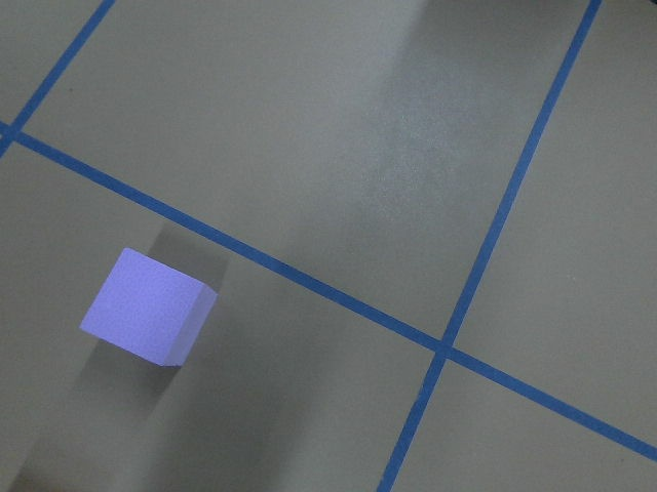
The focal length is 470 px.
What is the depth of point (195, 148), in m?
0.41
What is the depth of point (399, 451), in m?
0.36
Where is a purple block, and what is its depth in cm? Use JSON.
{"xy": [149, 310], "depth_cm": 31.4}
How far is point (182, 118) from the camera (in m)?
0.41
